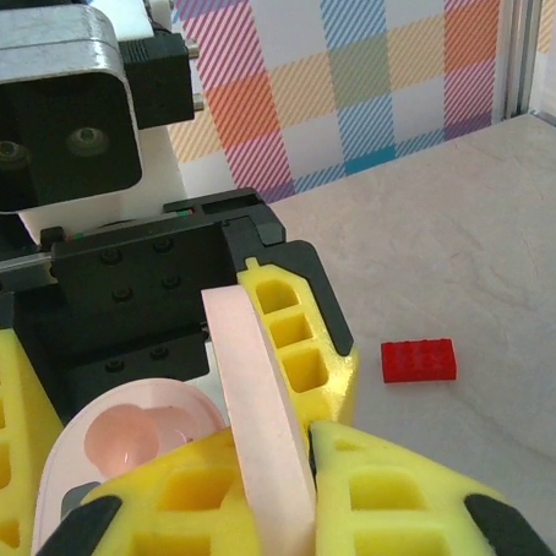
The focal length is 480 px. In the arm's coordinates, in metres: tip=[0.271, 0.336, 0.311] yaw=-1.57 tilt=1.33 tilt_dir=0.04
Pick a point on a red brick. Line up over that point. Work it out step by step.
Red brick: pixel (420, 360)
Going straight down, the gripper lands at: (292, 445)
Offset right in the image ~ 0.071 m
Offset up in the image ~ 0.221 m
Image right, in the arm's axes = (cos(yaw), sin(yaw)) = (cos(-1.57), sin(-1.57)) = (0.001, -1.000)
Image up, in the arm's axes = (-sin(yaw), cos(yaw)) = (1.000, 0.001)
Move = offset right * image right + offset up * image up = 0.071 * (0.001, -1.000) + 0.221 * (1.000, 0.001) = (0.221, -0.071) m
Goal = tip + move = (0.271, 0.336) + (0.221, -0.071) = (0.492, 0.265) m
Distance to move = sqrt(0.221**2 + (-0.071)**2) = 0.232 m
Already lined up (within 0.02 m)? 0.232 >= 0.02, so no
